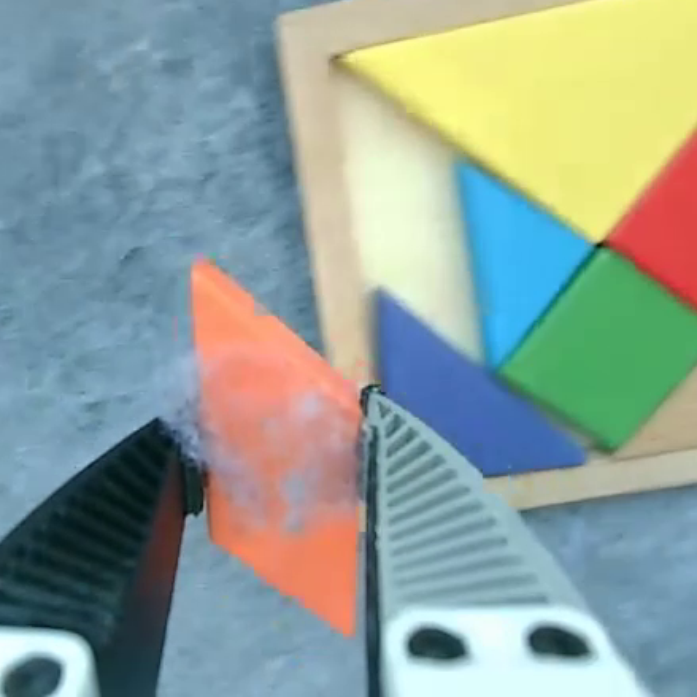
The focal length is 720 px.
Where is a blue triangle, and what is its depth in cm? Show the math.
Pixel: (505, 438)
Endpoints: (376, 333), (543, 469)
Size in pixels = √((543 - 376)² + (469 - 333)²) = 215 px
Physical size ≈ 5.2 cm
Depth = focal length · physical size / size in pixels = 720 · 5.2 / 215 = 17.4 cm
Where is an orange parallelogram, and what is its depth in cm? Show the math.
Pixel: (280, 415)
Endpoints: (206, 453), (355, 441)
Size in pixels = √((355 - 206)² + (453 - 441)²) = 149 px
Physical size ≈ 2.5 cm
Depth = focal length · physical size / size in pixels = 720 · 2.5 / 149 = 12.1 cm
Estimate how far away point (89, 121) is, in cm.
15.9
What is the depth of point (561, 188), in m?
0.149
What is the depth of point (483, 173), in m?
0.150
